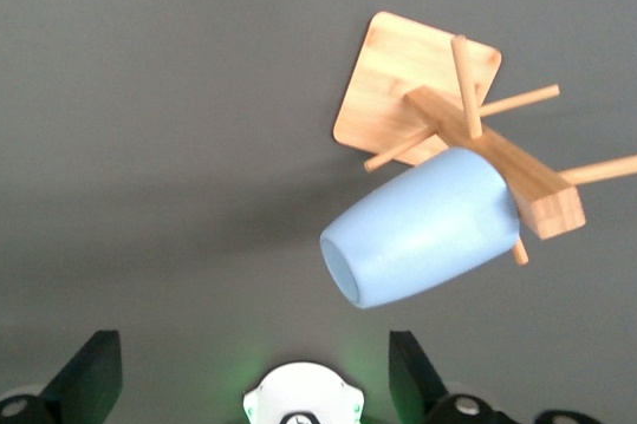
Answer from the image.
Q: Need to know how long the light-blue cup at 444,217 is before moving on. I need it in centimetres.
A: 11.7 centimetres.
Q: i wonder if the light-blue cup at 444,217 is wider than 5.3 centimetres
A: Yes.
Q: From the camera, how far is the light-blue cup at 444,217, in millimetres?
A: 264 millimetres.
